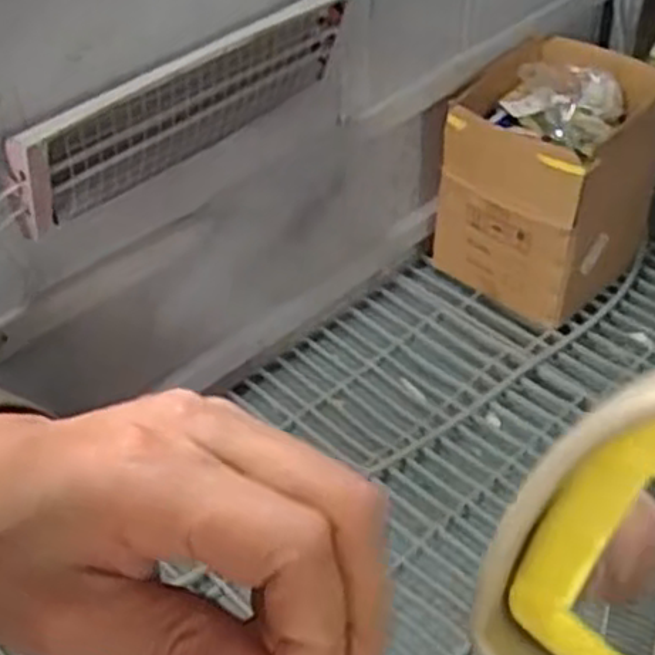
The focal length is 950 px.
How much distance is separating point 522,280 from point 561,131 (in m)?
0.311

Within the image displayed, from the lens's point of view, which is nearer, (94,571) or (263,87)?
(94,571)

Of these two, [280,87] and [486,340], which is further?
[486,340]

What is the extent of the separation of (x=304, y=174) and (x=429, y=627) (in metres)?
0.801

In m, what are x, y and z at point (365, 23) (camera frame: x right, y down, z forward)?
(0.062, -0.498, 1.561)

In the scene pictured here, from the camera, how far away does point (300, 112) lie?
1597mm

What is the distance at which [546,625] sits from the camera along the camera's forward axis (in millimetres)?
238

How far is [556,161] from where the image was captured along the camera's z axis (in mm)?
1713

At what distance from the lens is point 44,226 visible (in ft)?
4.302

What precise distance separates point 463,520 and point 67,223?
835 mm

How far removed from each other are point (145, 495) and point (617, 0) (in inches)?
83.94

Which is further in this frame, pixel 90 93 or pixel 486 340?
pixel 486 340

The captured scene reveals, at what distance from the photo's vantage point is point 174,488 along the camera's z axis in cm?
20.5

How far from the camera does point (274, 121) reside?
156.0cm

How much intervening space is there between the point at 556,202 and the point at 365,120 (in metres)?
0.385

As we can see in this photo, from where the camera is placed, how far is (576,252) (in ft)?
6.384

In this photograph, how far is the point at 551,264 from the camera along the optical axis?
1882 millimetres

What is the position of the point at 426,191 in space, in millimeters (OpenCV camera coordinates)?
(202, -278, 1946)

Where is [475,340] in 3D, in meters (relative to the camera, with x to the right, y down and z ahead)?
(0.301, 0.026, 1.945)

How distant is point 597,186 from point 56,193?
3.544ft

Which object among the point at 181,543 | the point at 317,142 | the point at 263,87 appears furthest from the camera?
the point at 317,142

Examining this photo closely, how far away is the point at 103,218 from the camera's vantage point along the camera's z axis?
1388mm

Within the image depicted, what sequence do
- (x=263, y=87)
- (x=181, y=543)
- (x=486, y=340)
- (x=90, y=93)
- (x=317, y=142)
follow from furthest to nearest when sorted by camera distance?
1. (x=486, y=340)
2. (x=317, y=142)
3. (x=263, y=87)
4. (x=90, y=93)
5. (x=181, y=543)
